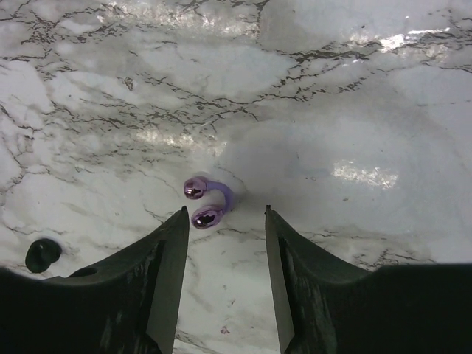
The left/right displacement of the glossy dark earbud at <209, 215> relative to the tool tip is 1.0 cm left.
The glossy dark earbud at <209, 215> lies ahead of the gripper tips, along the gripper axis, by 1.0 cm.
